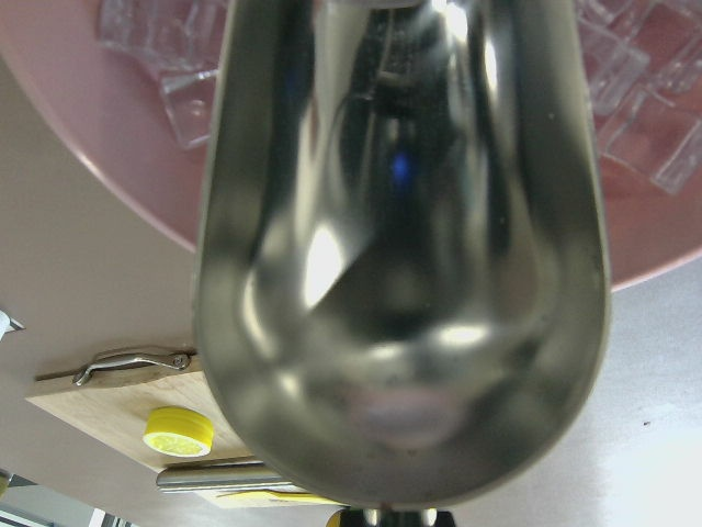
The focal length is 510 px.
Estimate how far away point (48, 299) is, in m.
0.363
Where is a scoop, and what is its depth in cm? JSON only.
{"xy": [403, 306], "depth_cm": 12.8}
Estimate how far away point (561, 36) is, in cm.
11.9
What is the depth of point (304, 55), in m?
0.121
